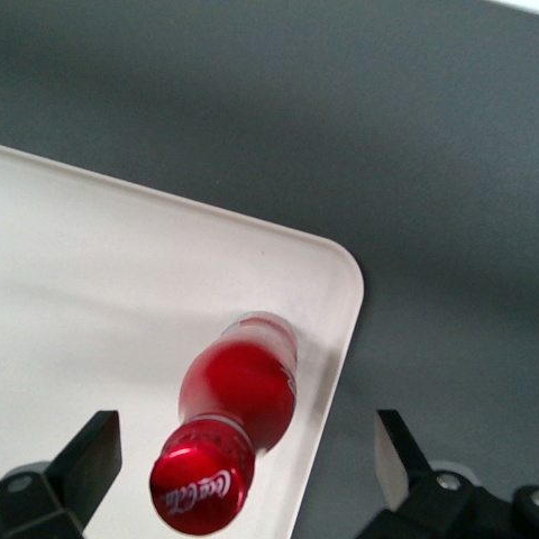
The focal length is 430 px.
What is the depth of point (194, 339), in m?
0.30
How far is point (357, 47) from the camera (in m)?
0.30
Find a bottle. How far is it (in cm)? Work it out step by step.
Position in the image: (236, 403)
Edge pixels: (178, 398), (272, 445)
Span in the image = sqrt((272 - 178)^2 + (445 - 398)^2) = 105 px
True span: about 4.4 cm
Depth = focal length * true span / span in the image = 430 * 4.4 / 105 = 18.0 cm
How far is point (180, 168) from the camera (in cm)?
29.9
